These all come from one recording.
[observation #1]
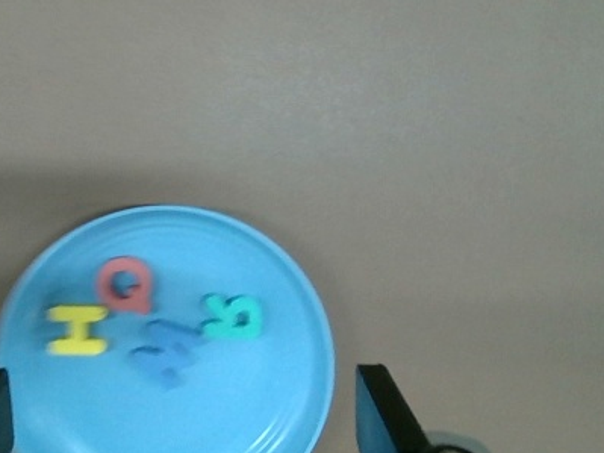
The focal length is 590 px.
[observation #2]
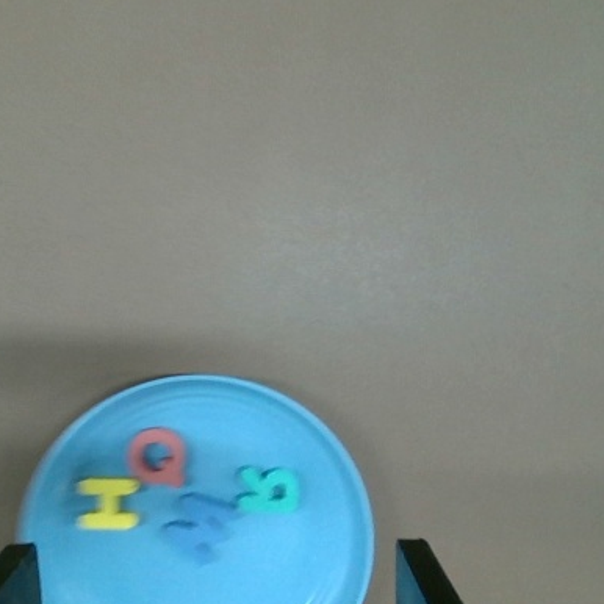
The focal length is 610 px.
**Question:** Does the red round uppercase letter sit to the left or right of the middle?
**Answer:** Left.

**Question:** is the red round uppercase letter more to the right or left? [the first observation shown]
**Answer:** Left.

